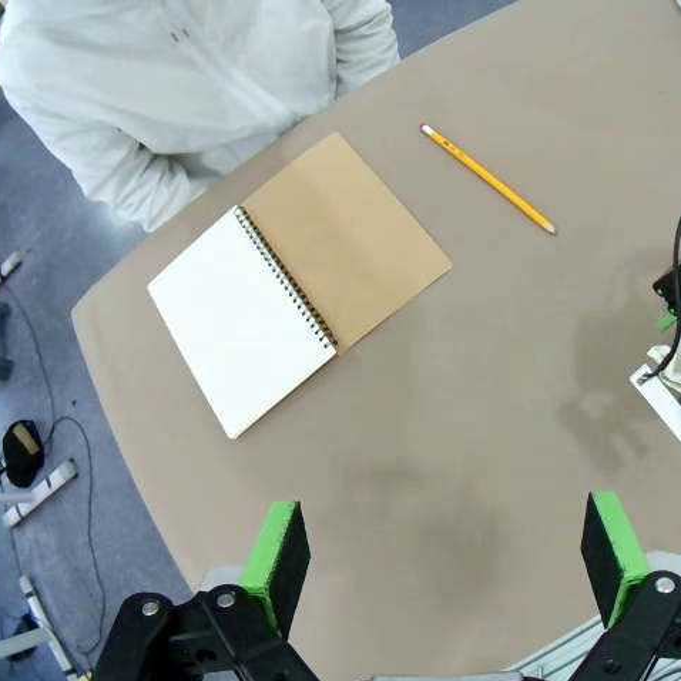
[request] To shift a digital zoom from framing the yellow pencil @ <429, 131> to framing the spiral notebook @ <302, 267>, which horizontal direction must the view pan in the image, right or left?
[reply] Left.
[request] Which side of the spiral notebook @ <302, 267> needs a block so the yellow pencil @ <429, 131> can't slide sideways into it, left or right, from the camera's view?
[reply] Right.
